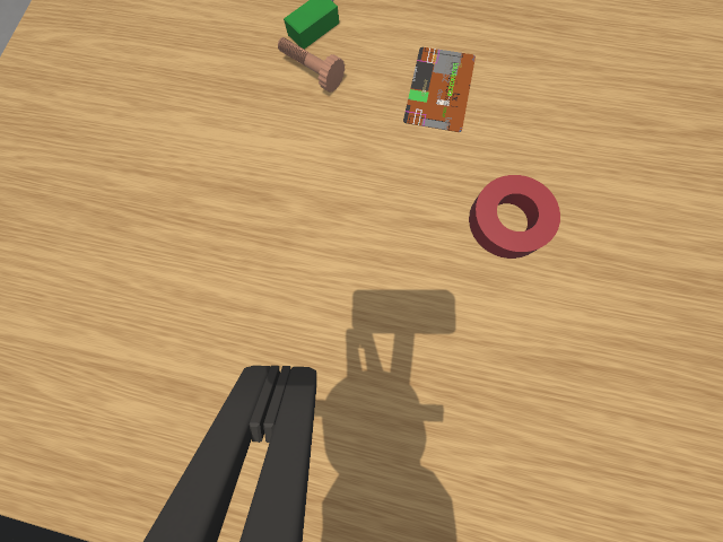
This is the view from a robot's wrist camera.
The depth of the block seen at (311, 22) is 300 mm.
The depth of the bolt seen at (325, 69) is 279 mm.
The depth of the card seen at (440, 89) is 300 mm.
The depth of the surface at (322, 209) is 279 mm.
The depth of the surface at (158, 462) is 239 mm.
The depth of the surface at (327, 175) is 286 mm.
